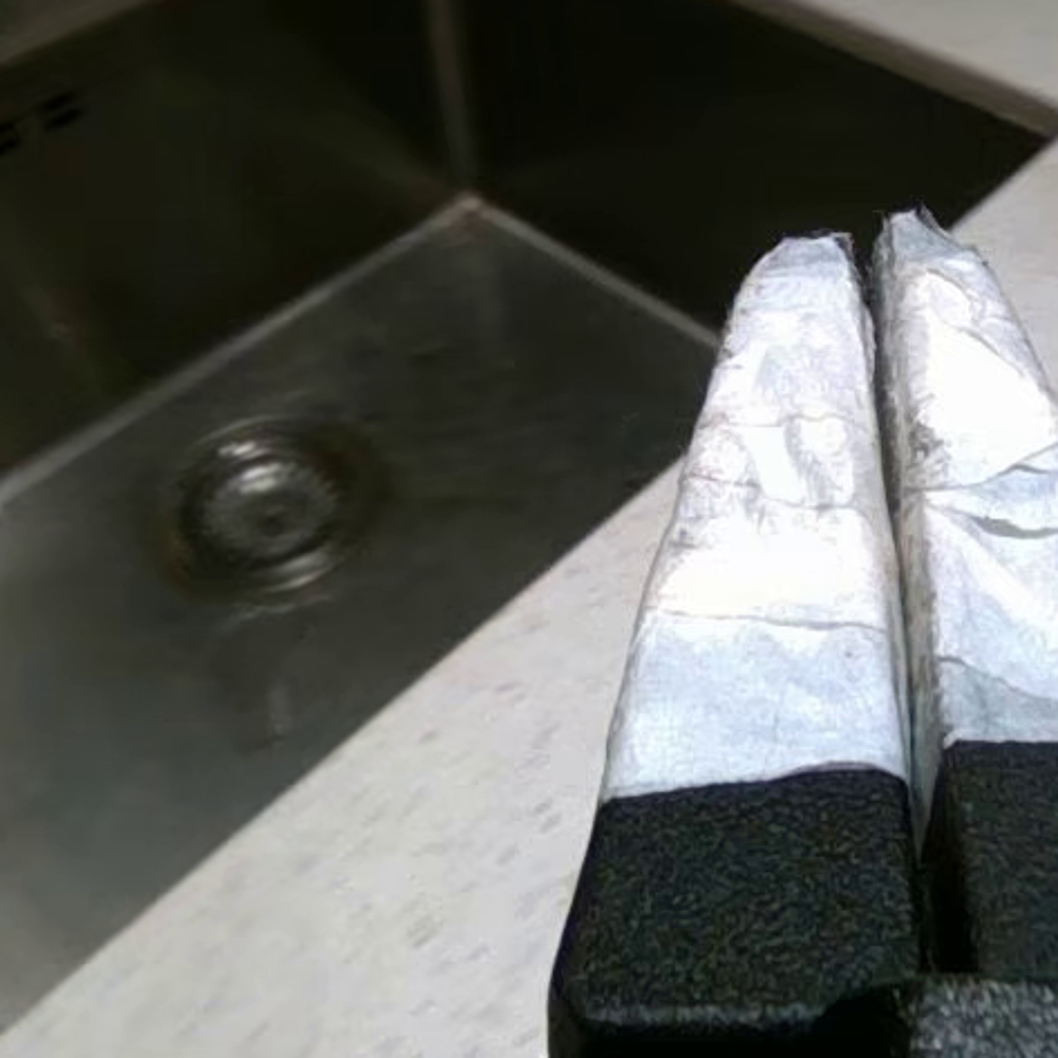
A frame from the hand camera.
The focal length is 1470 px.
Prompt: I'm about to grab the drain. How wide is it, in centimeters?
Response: ~9.9cm

